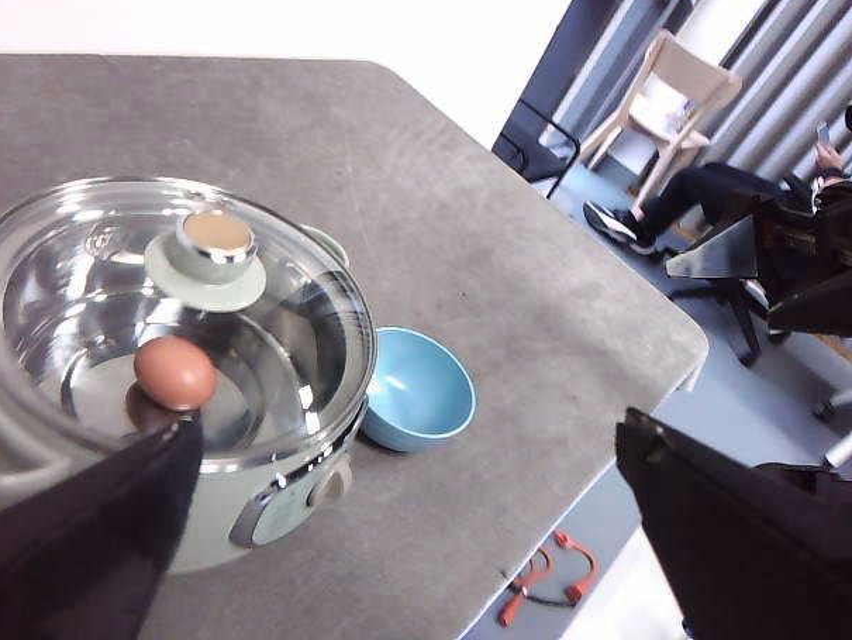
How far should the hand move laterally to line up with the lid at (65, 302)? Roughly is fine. 0.22 m left.
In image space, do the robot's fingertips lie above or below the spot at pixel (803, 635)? Above.
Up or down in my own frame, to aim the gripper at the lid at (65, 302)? Down.
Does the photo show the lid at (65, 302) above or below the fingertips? Above.
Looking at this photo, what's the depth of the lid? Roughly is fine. 0.41 m.
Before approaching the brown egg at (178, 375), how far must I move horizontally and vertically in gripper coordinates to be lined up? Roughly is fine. 0.15 m left / 0.12 m down.
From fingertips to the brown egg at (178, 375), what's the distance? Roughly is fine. 0.32 m.
